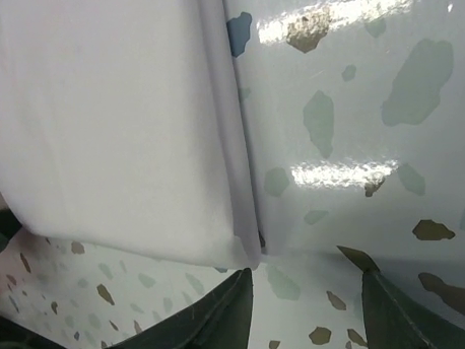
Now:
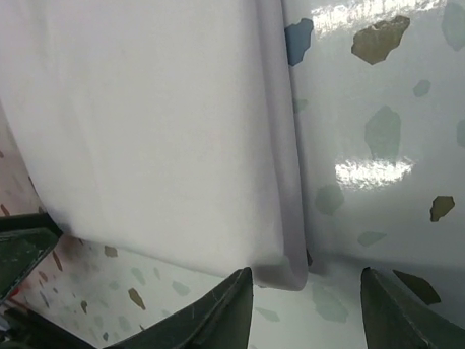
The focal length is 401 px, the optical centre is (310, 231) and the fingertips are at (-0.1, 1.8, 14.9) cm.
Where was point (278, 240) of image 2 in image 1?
[228, 221]
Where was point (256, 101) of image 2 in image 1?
[203, 91]
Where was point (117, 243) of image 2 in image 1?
[81, 238]
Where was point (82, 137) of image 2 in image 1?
[44, 134]
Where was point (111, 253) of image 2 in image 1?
[78, 250]
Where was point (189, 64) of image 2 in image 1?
[140, 58]
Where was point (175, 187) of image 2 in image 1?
[134, 177]
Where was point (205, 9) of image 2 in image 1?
[152, 5]
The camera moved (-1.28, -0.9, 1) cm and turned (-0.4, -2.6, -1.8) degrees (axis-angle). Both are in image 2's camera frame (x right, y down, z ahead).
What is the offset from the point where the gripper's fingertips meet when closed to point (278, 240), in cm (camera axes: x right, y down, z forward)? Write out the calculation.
In image 1: (228, 221)
Lens distortion: small
Without the rotation = (228, 221) rotated by (0.4, 2.6, 1.8) degrees = (247, 216)
Shift in x = 247 - 278 = -31 px
Pixels from centre = 247 - 310 = -63 px
Depth = (focal length × move right - pixels from centre × move ahead) / shift = (401 × (-1.28) - (-63) × 1) / (-31) = (-513.28 - (-63)) / (-31) = -450.28 / (-31) = 14.5 cm
Right of the camera = (x - centre x) × depth / focal length = (278 - 310) × 14.5 / 401 = -1.2 cm
Down from the camera = (y - centre y) × depth / focal length = (240 - 231) × 14.5 / 401 = 0.3 cm
From the fingertips = (right, down, depth) - fingertips = (-1.2, 0.3, 14.5) - (-0.1, 1.8, 14.9) = (-1.1, -1.5, -0.4) cm
Between the fingers? maybe
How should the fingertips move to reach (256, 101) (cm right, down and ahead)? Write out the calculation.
In image 1: (203, 91)
Lens distortion: small
Without the rotation = (203, 91) rotated by (0.4, 2.6, 1.8) degrees = (226, 86)
Shift in x = 226 - 256 = -30 px
Pixels from centre = 226 - 310 = -84 px
Depth = (focal length × move right - pixels from centre × move ahead) / shift = (401 × (-1.28) - (-84) × 1) / (-30) = (-513.28 - (-84)) / (-30) = -429.28 / (-30) = 14.3 cm
Right of the camera = (x - centre x) × depth / focal length = (256 - 310) × 14.3 / 401 = -1.9 cm
Down from the camera = (y - centre y) × depth / focal length = (101 - 231) × 14.3 / 401 = -4.6 cm
From the fingertips = (right, down, depth) - fingertips = (-1.9, -4.6, 14.3) - (-0.1, 1.8, 14.9) = (-1.8, -6.4, -0.6) cm
Between the fingers? no
